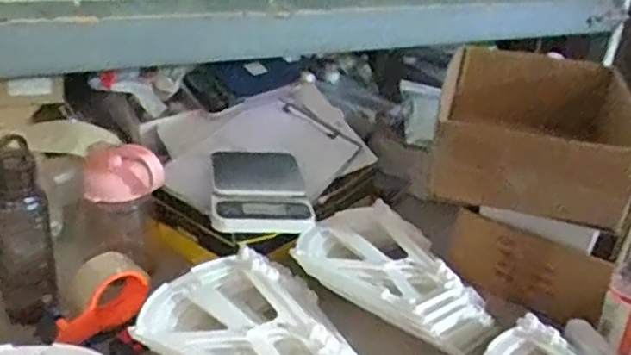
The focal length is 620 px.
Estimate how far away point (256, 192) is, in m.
0.935
